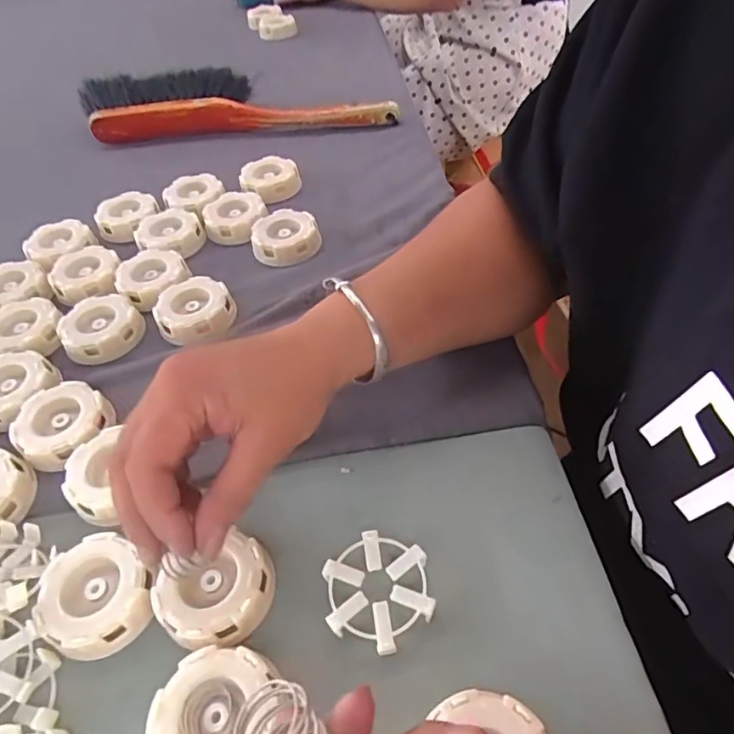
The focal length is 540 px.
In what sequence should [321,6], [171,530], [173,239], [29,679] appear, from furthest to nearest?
[321,6], [173,239], [29,679], [171,530]

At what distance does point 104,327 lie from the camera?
0.426 metres

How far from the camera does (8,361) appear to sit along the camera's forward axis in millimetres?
396

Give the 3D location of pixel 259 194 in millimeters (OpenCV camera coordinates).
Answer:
(-108, -173, 540)

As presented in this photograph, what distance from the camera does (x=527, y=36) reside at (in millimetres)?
915

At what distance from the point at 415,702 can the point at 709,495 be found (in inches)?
6.74

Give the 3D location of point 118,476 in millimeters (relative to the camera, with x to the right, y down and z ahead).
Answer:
(-120, 53, 259)

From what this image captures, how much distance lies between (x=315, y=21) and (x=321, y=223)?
56.8 cm

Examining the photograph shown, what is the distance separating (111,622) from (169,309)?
22.9 cm

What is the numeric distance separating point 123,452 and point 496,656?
0.211 m

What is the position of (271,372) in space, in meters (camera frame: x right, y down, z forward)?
(-0.048, 0.003, 0.269)

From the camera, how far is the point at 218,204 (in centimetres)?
51.8

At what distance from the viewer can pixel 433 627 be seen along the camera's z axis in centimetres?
28.3

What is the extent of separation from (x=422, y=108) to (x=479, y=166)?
21.7 centimetres

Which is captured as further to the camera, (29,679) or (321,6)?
(321,6)

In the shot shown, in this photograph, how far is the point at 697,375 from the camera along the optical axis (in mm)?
245

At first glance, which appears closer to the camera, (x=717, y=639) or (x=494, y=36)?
(x=717, y=639)

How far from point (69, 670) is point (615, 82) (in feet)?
1.299

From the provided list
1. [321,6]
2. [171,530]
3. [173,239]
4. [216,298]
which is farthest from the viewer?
[321,6]

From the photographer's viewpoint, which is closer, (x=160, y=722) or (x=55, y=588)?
(x=160, y=722)

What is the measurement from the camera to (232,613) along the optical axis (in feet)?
0.908

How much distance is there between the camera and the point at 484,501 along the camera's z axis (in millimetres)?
327

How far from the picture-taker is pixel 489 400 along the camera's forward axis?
0.372 m
